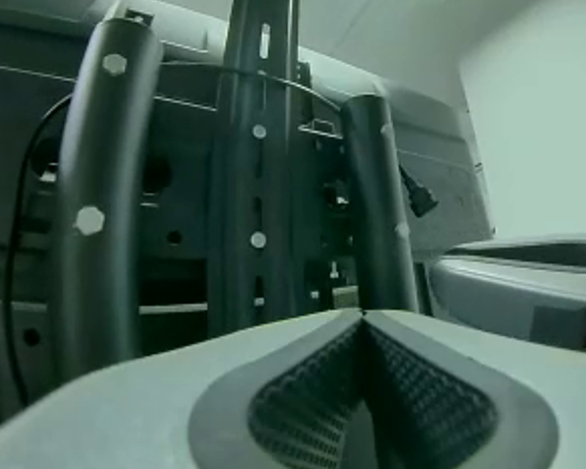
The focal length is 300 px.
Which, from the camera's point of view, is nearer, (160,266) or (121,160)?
(121,160)

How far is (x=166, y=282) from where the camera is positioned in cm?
22.2

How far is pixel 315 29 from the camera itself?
172.1 cm

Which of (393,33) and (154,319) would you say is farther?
(393,33)

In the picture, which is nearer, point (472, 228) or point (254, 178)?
point (254, 178)

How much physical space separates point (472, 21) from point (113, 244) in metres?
1.906

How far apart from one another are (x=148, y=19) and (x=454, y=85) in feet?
8.618

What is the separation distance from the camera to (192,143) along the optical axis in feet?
0.740

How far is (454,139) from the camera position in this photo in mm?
561

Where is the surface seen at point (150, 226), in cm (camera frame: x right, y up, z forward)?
(-9.7, 0.3, 20.7)

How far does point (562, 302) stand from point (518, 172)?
4.699 ft

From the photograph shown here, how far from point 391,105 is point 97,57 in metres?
0.466

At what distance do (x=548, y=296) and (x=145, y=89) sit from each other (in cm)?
23.3

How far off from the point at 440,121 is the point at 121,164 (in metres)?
0.603

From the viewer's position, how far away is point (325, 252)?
0.265m

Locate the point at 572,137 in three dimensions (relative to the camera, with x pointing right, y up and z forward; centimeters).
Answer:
(110.9, 33.8, 85.2)

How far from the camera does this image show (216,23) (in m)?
0.375

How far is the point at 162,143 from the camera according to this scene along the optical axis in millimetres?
216

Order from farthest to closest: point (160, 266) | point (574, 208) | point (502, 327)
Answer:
point (574, 208) → point (160, 266) → point (502, 327)

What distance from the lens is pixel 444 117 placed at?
58.2 centimetres

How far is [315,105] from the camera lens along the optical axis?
1.018 feet

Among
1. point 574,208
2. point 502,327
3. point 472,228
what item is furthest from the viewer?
point 574,208

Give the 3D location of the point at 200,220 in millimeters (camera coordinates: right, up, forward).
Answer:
(-67, 9, 222)
